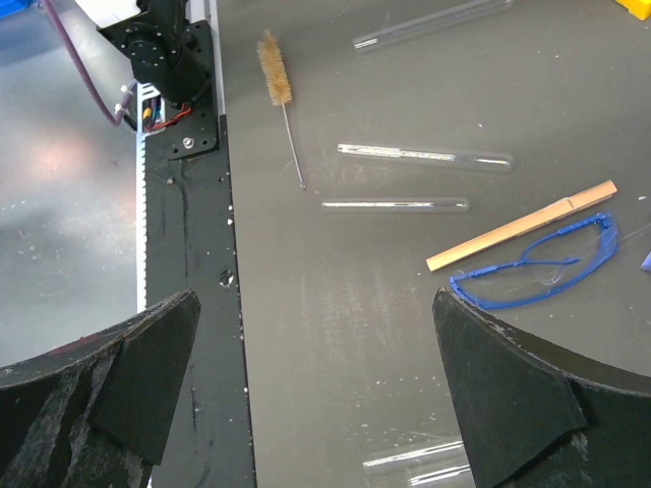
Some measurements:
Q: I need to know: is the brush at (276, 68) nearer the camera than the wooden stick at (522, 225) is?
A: no
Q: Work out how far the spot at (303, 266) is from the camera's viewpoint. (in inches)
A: 16.8 in
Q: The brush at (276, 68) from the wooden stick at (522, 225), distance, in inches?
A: 12.9 in
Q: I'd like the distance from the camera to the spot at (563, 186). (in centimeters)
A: 37.8 cm
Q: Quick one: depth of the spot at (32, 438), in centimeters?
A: 6.4 cm
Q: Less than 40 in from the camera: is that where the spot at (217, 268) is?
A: yes
